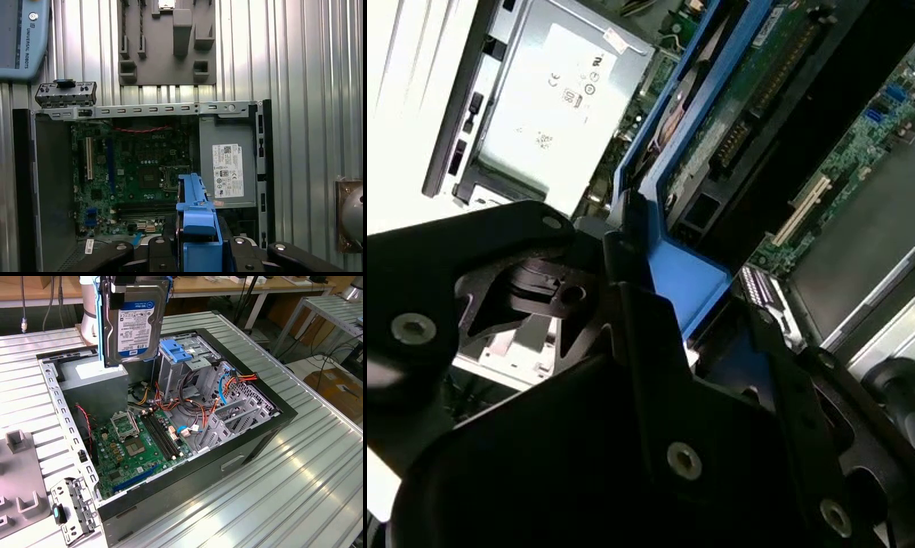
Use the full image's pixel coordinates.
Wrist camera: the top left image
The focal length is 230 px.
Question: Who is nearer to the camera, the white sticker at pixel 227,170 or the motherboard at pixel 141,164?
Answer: The white sticker

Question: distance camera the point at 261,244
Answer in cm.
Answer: Approximately 32.0 centimeters

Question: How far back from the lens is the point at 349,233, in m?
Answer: Approximately 0.472 meters

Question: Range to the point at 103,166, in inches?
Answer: Approximately 18.3 inches

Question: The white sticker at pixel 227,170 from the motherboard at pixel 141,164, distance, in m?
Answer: Approximately 0.203 meters

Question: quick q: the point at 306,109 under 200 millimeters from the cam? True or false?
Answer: False

